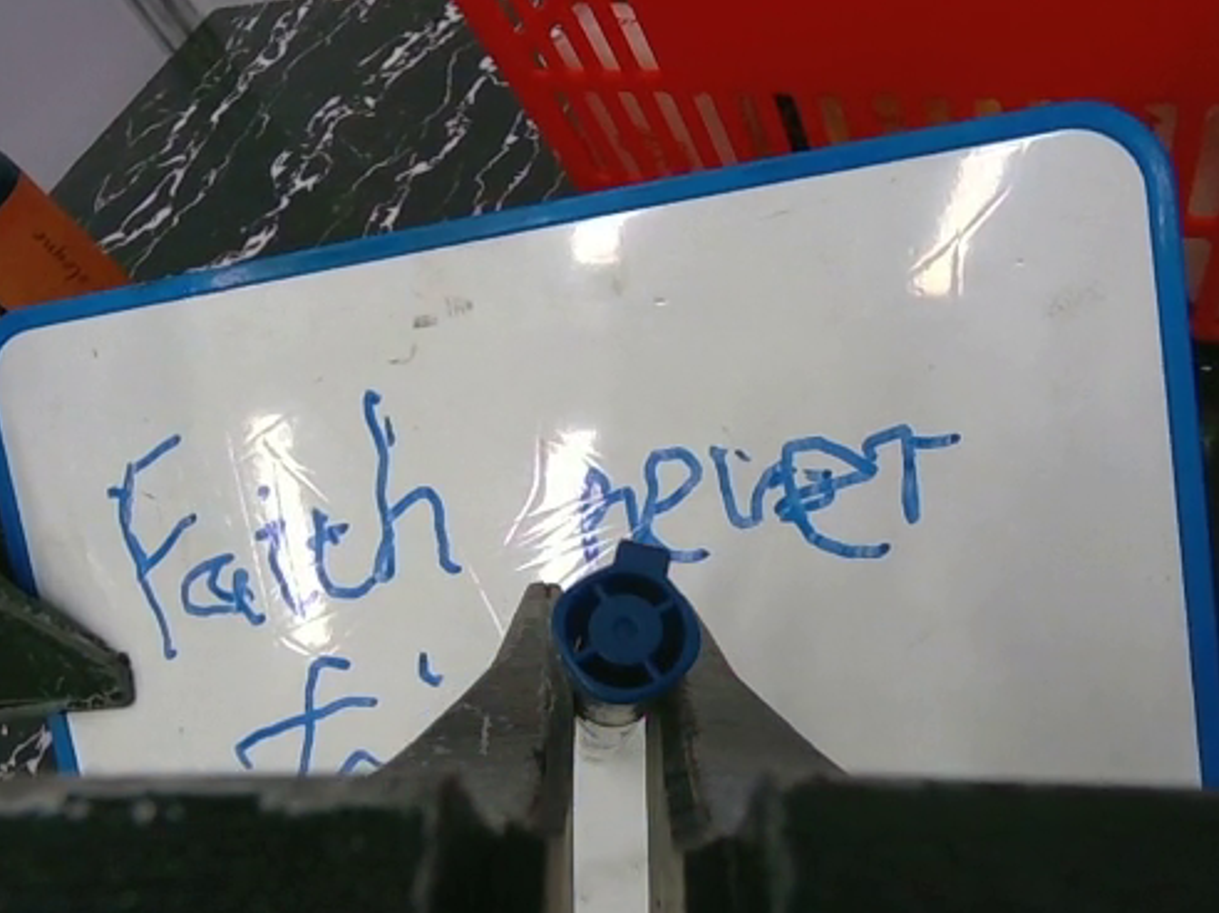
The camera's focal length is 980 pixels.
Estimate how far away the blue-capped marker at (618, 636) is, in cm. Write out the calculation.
True size ≈ 1.4 cm
Edge pixels: (564, 662), (688, 604)
Size in the image = √((688 − 564)² + (662 − 604)²) = 137 px
Depth = focal length × true size ÷ size in the image = 980 × 1.4 ÷ 137 = 10.0 cm
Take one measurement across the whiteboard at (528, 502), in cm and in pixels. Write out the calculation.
True size ≈ 29.9 cm
Edge pixels: (13, 551), (1195, 440)
Size in the image = √((1195 − 13)² + (551 − 440)²) = 1187 px
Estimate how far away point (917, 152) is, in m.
0.210
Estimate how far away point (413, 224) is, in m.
0.527
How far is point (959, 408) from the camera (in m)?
0.215
